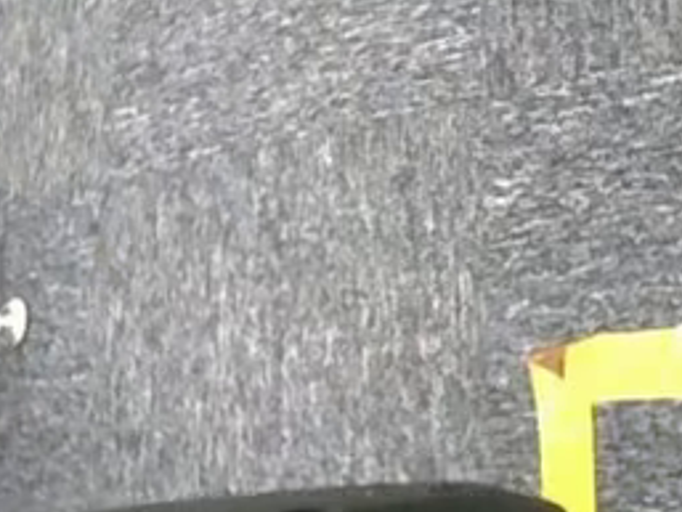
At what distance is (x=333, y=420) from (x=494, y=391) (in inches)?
6.37

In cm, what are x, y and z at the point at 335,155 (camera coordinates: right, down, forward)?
(-0.2, -8.2, 95.5)

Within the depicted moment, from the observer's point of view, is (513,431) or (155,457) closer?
(513,431)

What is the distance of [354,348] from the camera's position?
3.023ft

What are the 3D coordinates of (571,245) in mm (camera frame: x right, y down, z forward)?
(156, -6, 774)

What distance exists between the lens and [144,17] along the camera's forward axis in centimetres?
116.4

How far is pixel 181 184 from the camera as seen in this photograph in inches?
43.22

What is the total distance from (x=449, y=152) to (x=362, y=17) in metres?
0.16

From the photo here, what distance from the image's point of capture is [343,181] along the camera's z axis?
94.6cm

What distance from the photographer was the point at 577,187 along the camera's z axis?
77.5cm

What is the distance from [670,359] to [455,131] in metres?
0.25

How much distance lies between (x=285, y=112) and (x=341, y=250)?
0.466 ft

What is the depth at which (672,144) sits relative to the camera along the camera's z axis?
72.2cm

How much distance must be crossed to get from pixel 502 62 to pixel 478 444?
0.27m

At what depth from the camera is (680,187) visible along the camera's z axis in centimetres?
71.5

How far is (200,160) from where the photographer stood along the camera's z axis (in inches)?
42.52

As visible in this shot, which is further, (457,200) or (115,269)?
(115,269)

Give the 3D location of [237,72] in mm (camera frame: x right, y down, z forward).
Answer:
(-88, -164, 1056)

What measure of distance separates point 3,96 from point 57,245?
20.8cm

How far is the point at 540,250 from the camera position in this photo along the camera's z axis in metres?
0.79
